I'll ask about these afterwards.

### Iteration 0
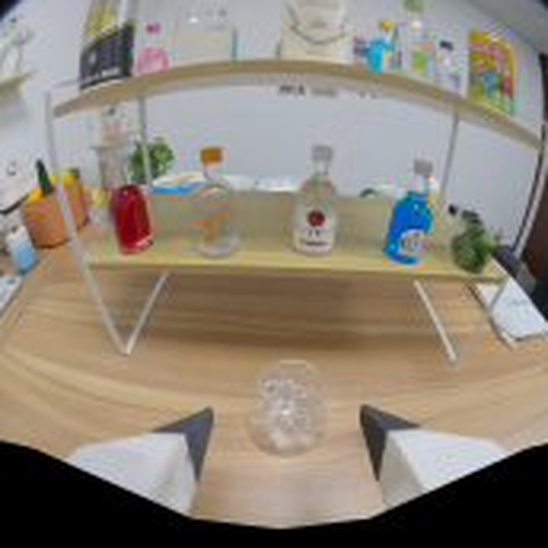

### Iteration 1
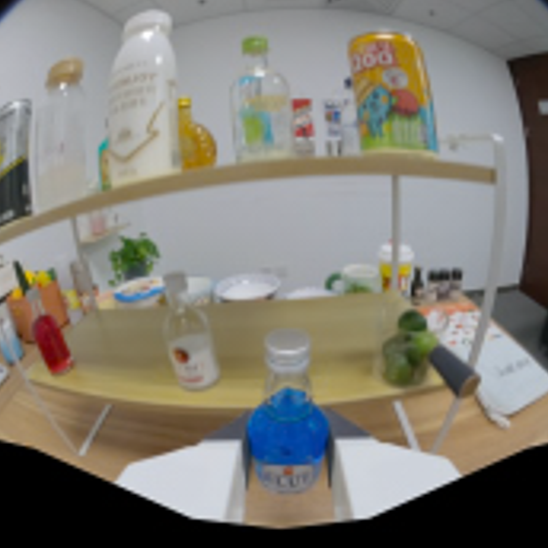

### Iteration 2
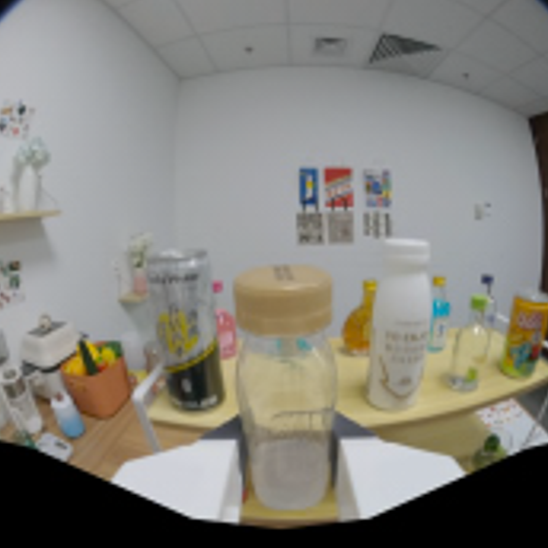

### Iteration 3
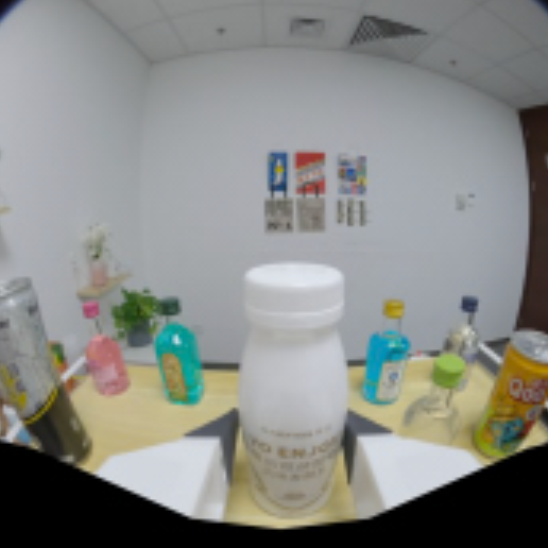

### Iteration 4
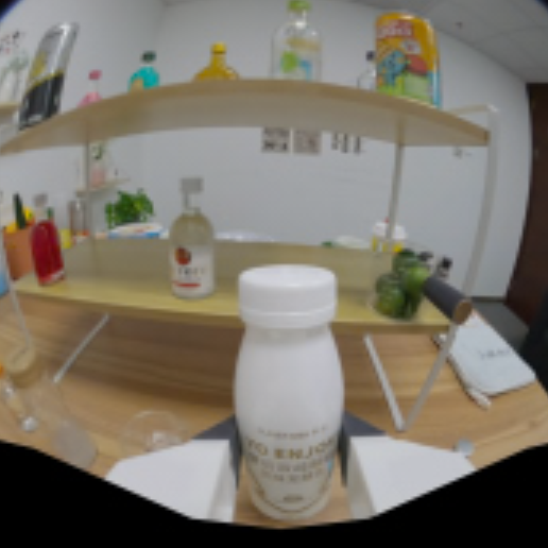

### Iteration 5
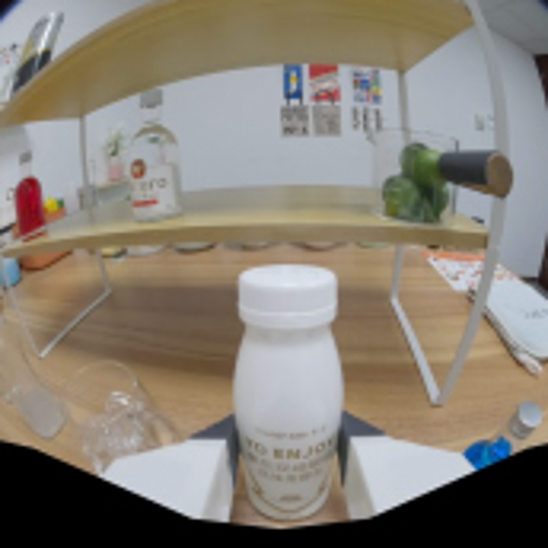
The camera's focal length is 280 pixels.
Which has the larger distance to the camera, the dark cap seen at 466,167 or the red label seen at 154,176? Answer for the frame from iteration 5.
red label
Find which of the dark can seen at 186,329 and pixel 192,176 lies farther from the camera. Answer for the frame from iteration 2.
pixel 192,176
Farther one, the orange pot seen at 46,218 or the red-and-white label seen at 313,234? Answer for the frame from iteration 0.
orange pot
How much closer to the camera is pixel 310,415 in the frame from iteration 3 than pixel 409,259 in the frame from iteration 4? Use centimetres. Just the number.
9.9
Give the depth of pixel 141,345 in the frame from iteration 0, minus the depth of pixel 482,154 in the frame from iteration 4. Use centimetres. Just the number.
-136.0
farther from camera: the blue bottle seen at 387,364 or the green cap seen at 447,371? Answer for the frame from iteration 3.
blue bottle
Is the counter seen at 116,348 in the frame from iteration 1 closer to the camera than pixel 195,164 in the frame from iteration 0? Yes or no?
yes
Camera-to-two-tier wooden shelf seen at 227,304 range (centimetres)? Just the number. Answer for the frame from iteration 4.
22.6
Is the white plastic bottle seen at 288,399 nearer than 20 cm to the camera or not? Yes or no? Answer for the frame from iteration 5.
yes
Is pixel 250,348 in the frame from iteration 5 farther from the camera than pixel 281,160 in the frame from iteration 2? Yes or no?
no
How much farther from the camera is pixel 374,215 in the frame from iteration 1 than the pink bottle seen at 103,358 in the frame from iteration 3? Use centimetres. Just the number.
173.0
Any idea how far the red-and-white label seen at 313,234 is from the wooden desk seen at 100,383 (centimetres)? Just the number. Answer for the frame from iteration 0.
32.9
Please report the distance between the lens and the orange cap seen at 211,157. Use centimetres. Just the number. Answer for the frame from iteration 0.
20.5
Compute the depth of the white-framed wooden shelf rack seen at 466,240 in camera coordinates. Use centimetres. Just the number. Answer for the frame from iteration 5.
13.9
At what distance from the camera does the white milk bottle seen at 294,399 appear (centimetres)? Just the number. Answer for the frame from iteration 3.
9.8
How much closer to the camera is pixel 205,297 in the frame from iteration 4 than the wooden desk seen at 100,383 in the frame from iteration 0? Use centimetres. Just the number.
6.8
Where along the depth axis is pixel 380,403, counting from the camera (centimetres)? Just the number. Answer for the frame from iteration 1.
19.2
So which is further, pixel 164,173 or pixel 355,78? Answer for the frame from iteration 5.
pixel 355,78
